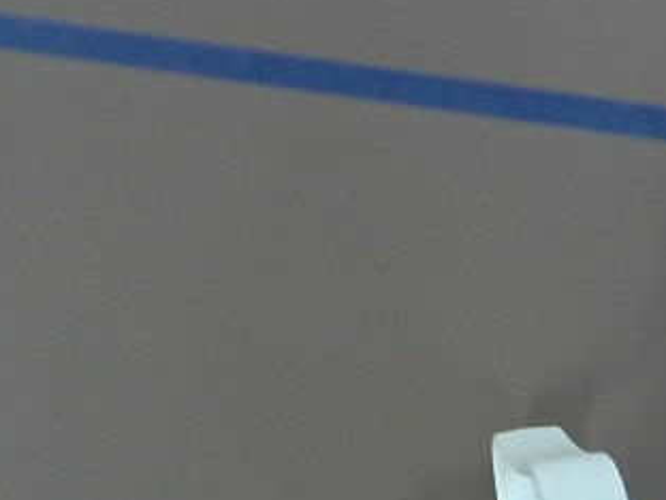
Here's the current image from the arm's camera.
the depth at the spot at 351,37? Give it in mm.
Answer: In this image, the depth of the spot at 351,37 is roughly 287 millimetres.
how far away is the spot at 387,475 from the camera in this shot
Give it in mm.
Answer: The camera sees the spot at 387,475 at a depth of 282 millimetres.
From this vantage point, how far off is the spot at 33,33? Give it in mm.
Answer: The depth of the spot at 33,33 is 288 millimetres.
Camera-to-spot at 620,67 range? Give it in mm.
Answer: The distance from the camera to the spot at 620,67 is 286 millimetres.
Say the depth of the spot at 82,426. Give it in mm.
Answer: Seen from the camera, the spot at 82,426 lies at a depth of 283 millimetres.
